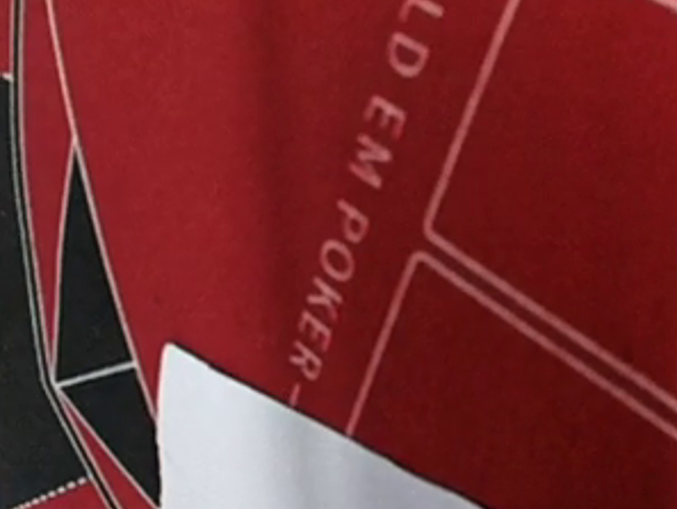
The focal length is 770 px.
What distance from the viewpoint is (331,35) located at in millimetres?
91

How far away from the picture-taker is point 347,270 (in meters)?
0.096

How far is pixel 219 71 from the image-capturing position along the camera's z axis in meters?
0.106

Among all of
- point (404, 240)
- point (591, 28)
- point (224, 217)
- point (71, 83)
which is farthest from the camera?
point (71, 83)

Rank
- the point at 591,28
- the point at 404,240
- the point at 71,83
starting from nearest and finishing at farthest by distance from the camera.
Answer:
the point at 591,28, the point at 404,240, the point at 71,83

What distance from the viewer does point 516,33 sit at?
7.4 centimetres

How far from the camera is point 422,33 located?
0.268ft

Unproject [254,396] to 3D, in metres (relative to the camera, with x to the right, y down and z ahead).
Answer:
(-0.013, 0.021, 0.114)

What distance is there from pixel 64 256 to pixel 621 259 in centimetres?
11.4

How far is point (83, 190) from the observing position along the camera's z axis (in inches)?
5.48

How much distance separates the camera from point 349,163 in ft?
0.303

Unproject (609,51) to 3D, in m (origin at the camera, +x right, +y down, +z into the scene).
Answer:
(0.025, -0.019, 0.067)

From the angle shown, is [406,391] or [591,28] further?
[406,391]

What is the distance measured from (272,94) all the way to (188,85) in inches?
0.75

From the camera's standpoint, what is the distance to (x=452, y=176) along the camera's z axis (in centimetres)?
8.2

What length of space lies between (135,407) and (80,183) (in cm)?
4.3

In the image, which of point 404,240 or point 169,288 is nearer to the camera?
point 404,240

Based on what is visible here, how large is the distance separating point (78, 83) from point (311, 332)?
0.069 meters

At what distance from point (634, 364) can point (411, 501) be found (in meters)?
0.038

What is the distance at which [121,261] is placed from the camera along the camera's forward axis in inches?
5.28

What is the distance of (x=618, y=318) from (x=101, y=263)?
99 mm

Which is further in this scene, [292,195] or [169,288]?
[169,288]

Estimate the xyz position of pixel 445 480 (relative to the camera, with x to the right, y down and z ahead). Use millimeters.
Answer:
(13, 28, 92)
